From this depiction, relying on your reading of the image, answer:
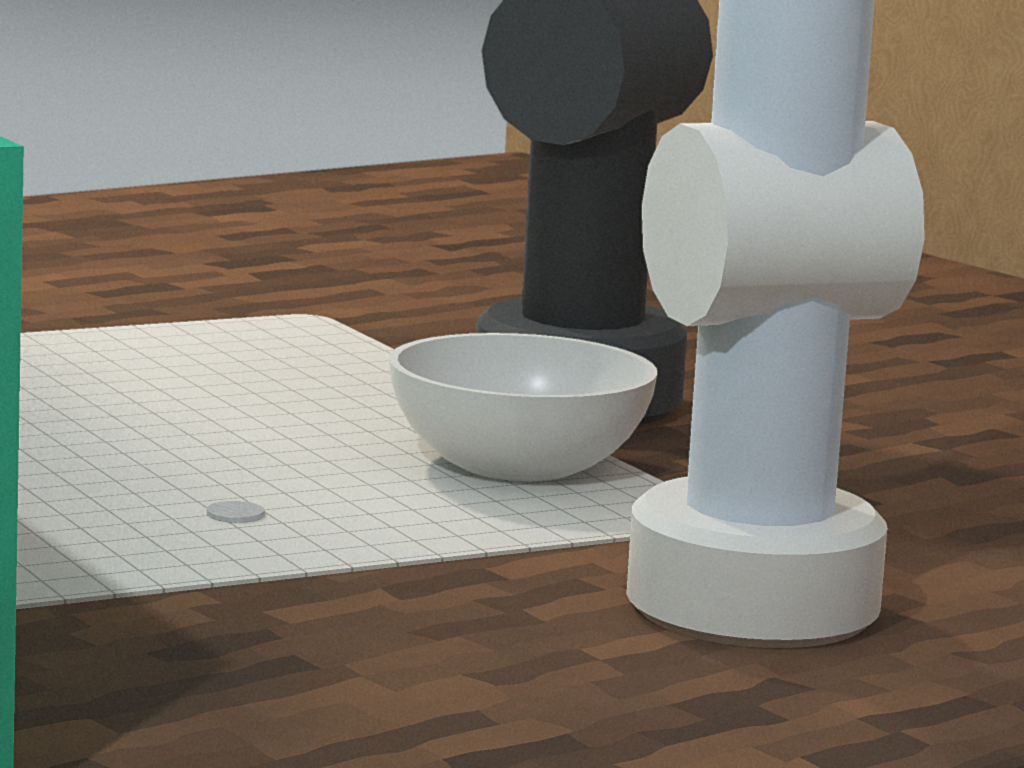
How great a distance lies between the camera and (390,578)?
1.031 metres

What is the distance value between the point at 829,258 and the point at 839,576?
0.320ft

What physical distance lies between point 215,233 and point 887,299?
63.0 centimetres

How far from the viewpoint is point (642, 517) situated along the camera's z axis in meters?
0.999

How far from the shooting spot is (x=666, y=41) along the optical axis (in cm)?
121.2

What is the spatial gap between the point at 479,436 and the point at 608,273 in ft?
0.428

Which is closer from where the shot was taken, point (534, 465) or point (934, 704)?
point (934, 704)

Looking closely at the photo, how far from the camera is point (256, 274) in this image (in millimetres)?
1470

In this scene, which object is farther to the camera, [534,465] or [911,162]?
[534,465]

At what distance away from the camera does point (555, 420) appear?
1.116 meters

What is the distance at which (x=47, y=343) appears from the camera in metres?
1.312

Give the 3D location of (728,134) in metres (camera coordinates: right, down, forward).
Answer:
(0.065, -0.075, 0.964)

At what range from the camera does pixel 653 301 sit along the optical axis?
1459 millimetres

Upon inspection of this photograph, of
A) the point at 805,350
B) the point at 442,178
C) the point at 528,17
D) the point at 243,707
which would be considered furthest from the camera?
the point at 442,178

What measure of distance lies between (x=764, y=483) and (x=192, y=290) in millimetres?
502

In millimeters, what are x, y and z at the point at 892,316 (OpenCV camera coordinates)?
(172, -30, 1455)

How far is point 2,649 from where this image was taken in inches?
31.92
